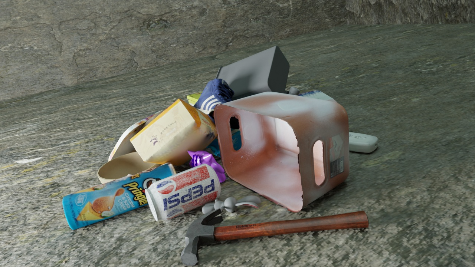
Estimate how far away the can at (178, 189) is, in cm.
68.2
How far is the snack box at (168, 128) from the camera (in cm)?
80.3
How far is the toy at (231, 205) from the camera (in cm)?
65.5
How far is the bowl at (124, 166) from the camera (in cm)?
84.0
